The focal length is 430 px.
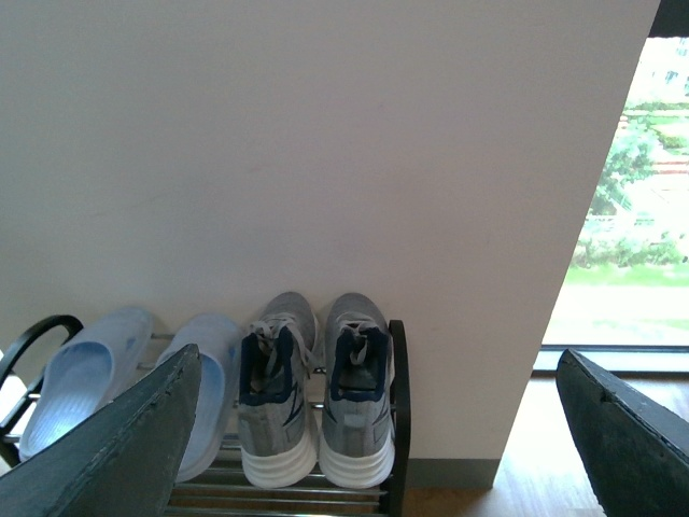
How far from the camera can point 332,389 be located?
0.46 meters

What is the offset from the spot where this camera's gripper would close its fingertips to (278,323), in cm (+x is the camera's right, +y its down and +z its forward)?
(-8.7, 4.9, 41.0)

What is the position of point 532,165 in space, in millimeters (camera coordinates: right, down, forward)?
(225, -118, 512)

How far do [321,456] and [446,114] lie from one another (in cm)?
41.5

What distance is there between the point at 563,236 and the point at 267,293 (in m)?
0.41

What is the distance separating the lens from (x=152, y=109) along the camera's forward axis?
0.49m

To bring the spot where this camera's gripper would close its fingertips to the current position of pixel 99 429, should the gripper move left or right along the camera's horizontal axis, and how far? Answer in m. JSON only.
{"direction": "left", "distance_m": 0.049}

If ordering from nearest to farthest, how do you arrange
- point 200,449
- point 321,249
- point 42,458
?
1. point 42,458
2. point 200,449
3. point 321,249

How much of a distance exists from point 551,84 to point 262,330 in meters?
0.42

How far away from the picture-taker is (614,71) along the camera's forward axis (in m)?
0.45

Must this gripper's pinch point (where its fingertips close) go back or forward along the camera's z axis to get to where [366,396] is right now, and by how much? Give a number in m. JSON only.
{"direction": "forward", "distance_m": 0.342}

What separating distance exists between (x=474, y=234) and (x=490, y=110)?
0.15m

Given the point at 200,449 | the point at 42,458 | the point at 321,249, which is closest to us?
the point at 42,458

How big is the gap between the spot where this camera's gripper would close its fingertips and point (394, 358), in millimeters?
484

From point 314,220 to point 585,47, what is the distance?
1.163 feet

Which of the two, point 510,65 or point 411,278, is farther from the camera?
point 411,278

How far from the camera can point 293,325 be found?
517 millimetres

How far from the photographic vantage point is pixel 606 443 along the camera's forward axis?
8.2 centimetres

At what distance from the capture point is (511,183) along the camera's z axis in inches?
20.55

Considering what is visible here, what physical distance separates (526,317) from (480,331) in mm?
69

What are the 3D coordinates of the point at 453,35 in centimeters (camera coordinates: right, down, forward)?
(11.3, -23.7, 44.1)

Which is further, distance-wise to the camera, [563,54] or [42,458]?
[563,54]

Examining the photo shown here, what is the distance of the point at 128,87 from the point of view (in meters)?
0.47

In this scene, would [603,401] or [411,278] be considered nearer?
[603,401]

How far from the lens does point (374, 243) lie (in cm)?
56.8

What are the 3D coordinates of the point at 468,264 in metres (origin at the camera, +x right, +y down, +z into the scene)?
(0.168, 0.001, 0.581)

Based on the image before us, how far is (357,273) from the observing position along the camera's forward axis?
0.59 metres
